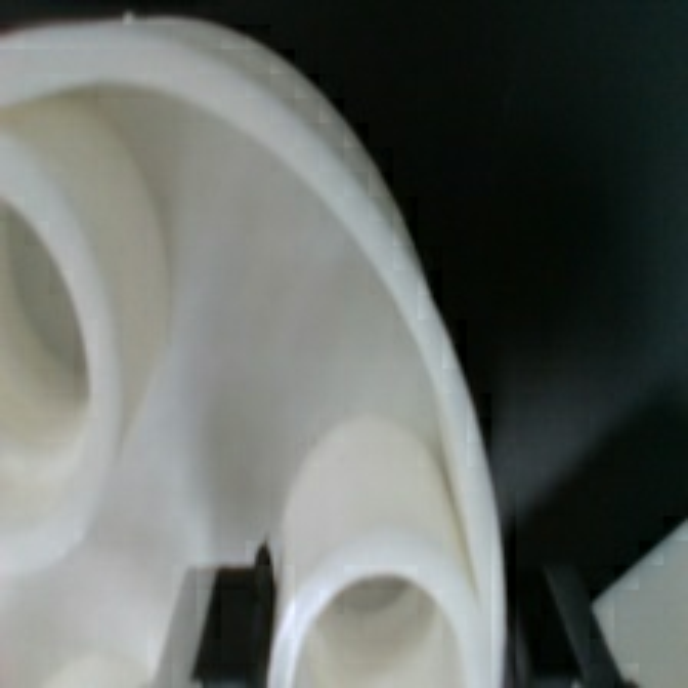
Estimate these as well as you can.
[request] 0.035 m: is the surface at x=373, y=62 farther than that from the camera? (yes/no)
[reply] yes
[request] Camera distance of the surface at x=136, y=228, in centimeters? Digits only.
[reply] 7
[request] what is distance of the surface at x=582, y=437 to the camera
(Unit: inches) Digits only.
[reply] 4
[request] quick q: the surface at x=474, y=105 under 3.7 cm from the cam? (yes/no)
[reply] no
